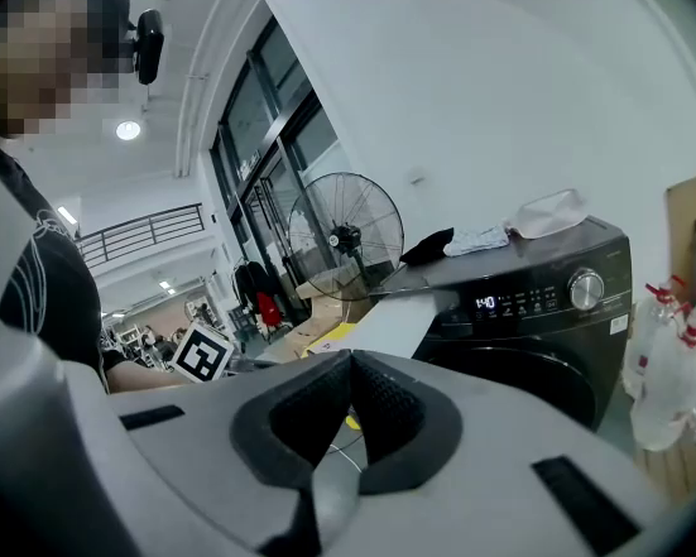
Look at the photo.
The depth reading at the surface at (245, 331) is 3.98 meters.
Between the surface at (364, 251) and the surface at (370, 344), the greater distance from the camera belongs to the surface at (364, 251).
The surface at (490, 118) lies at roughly 0.63 meters from the camera.
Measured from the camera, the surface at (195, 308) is 4.46 meters away.
